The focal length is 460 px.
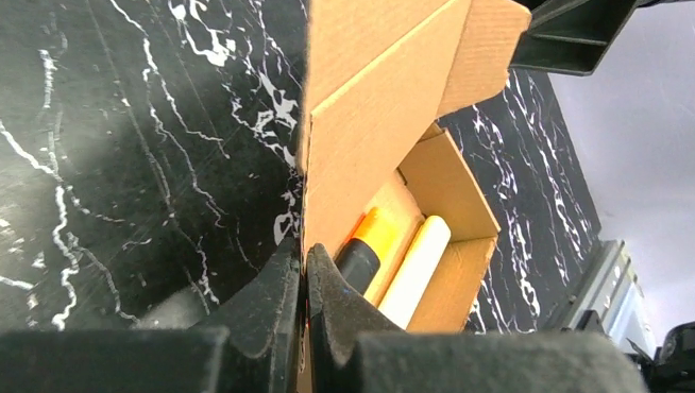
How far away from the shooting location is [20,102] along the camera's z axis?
0.18m

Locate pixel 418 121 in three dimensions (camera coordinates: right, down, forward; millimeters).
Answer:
(33, -36, 223)

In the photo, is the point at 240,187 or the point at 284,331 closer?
the point at 284,331

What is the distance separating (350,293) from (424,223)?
9.98 inches

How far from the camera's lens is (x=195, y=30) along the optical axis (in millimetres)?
251

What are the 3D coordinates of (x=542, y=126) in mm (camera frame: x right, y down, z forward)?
(244, -88, 598)

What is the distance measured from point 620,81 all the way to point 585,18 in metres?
0.39

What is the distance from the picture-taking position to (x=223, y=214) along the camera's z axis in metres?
0.24

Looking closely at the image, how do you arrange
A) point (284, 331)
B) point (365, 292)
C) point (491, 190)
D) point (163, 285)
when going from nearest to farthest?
point (284, 331) < point (163, 285) < point (365, 292) < point (491, 190)

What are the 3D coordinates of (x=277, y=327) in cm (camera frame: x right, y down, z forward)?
(-1.2, 2.3, 7.8)

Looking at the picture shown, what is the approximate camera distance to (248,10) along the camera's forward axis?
0.927 feet

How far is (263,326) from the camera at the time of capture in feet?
0.26

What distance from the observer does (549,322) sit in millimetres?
496

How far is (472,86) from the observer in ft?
0.86

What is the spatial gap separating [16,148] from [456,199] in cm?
26.8

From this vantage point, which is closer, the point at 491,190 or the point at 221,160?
the point at 221,160

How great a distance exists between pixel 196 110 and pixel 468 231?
214 millimetres

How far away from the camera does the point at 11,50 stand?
0.18 metres

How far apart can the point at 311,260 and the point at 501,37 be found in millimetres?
191

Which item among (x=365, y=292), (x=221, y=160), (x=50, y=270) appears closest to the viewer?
(x=50, y=270)

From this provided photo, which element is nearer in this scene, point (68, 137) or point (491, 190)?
point (68, 137)

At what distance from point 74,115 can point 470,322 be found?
0.33 m

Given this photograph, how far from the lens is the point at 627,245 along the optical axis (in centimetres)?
71.1
